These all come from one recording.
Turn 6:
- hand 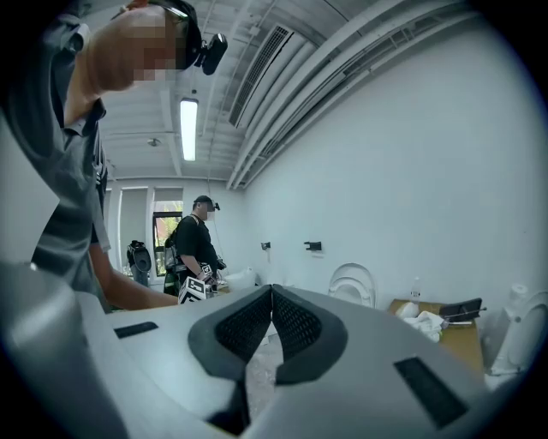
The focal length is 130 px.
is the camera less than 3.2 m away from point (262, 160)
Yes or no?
Yes

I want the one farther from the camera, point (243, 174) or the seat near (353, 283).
Point (243, 174)

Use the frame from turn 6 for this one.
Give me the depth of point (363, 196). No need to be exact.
0.9 m

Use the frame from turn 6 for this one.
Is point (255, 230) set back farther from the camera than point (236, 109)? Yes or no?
Yes

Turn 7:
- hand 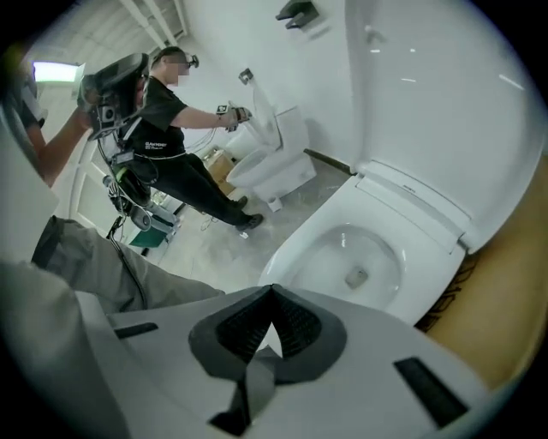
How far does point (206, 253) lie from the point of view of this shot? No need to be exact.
1.2 m

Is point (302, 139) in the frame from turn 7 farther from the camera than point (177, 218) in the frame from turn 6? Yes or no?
No

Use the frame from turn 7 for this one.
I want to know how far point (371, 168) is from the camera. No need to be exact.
0.3 m

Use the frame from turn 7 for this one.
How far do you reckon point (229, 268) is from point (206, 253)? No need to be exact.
0.4 m

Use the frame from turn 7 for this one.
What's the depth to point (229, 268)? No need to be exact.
1.0 m

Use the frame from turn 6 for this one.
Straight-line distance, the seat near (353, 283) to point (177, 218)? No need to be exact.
3.3 m

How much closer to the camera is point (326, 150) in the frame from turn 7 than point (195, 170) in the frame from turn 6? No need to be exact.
1.5 m

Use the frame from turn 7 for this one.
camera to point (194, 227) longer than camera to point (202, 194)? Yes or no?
Yes

